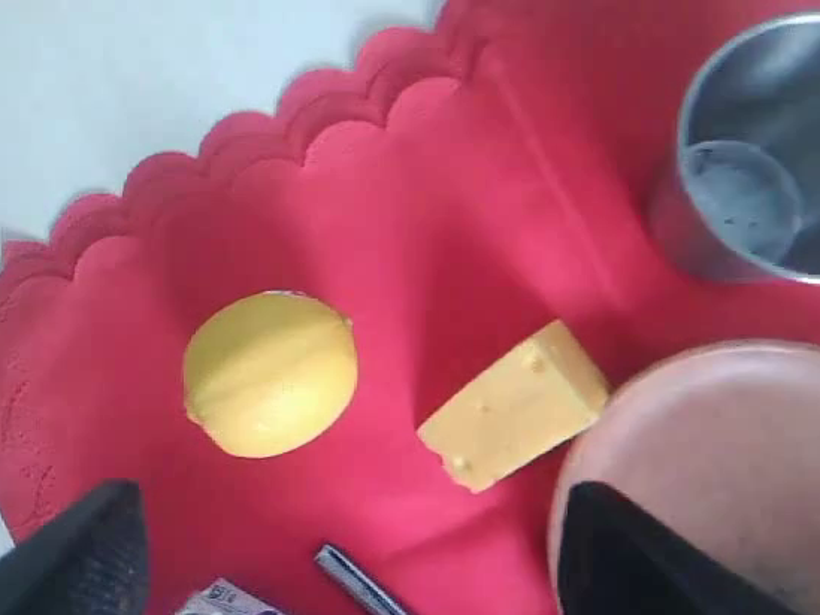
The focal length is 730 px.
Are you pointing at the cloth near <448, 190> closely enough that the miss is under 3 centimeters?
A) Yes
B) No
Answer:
B
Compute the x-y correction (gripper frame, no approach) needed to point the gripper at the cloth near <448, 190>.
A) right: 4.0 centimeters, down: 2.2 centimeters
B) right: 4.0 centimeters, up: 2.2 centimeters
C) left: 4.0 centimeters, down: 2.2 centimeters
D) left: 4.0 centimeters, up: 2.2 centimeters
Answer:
B
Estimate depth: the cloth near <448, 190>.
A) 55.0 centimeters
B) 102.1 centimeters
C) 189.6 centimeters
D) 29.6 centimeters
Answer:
D
